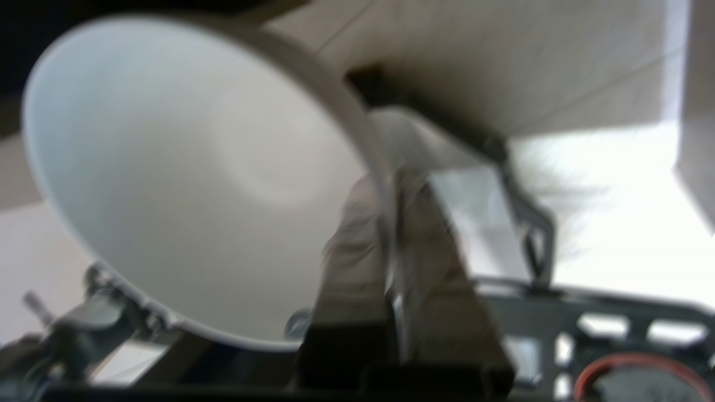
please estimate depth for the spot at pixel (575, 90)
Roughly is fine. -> 59 centimeters
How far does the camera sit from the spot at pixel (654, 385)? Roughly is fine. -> 27 centimeters
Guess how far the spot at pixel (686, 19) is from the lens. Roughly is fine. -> 50 centimeters
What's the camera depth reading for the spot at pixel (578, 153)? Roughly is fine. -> 64 centimeters
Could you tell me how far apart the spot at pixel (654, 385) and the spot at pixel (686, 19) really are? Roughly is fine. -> 52 centimeters
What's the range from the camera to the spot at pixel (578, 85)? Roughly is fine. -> 59 centimeters
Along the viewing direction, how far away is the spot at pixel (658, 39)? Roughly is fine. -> 52 centimeters
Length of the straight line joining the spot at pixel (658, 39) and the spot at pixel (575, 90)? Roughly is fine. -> 12 centimeters
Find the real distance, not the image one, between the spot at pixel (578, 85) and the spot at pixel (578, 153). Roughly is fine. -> 12 centimeters
